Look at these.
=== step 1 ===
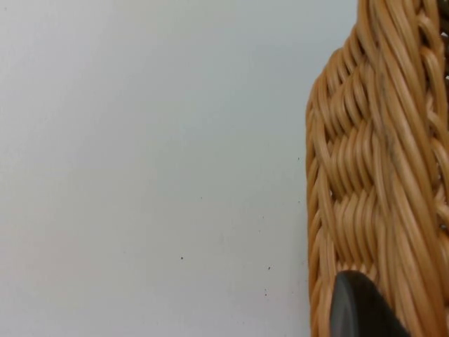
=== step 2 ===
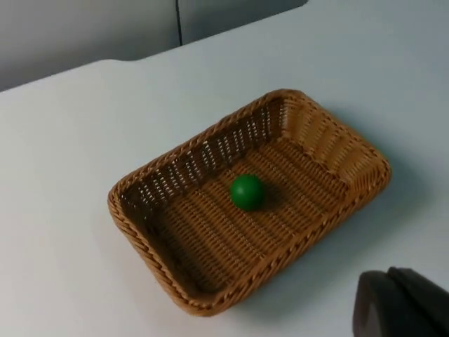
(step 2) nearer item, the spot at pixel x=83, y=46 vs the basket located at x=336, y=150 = The basket located at x=336, y=150
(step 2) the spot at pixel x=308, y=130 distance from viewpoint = 588 mm
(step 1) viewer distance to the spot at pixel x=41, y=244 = 213 mm
